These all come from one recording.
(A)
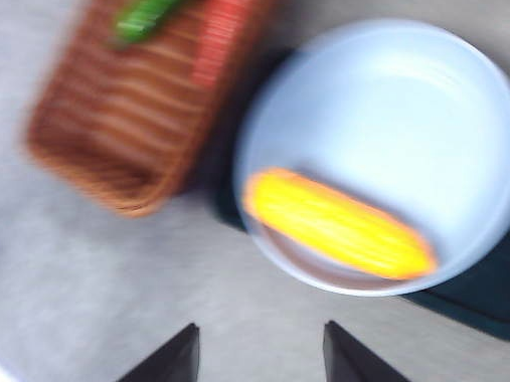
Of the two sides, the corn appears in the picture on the right.
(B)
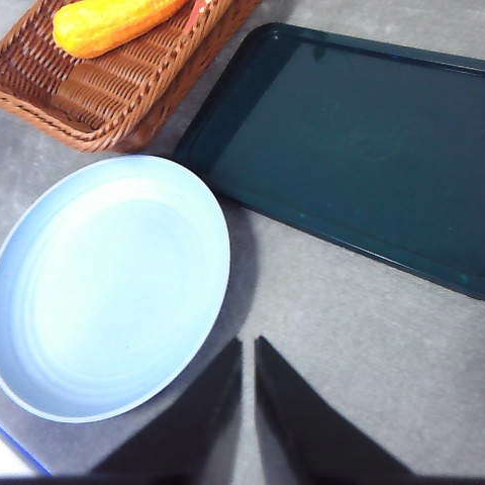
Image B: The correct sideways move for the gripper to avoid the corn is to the right.
